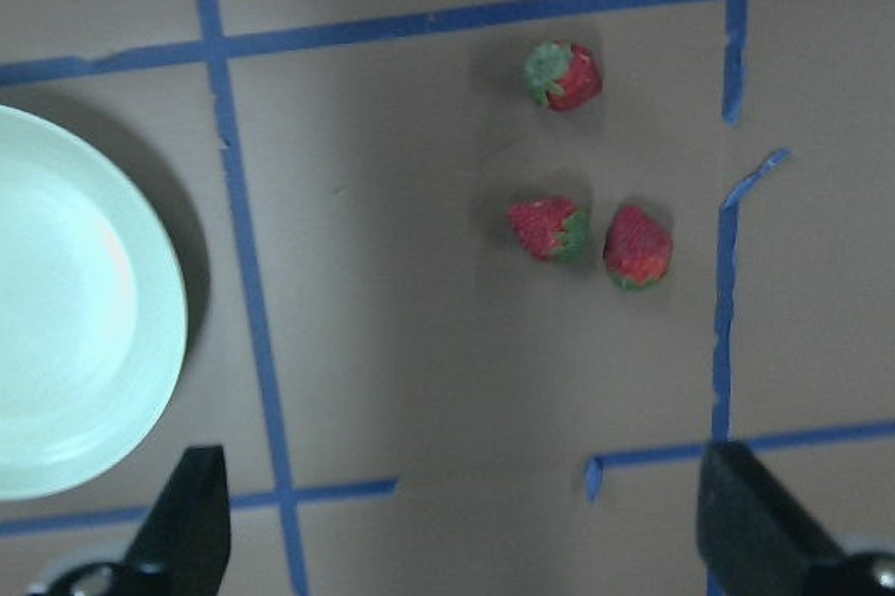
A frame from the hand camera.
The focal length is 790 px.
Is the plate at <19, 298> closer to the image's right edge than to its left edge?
No
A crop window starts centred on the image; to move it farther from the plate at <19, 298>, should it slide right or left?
Right
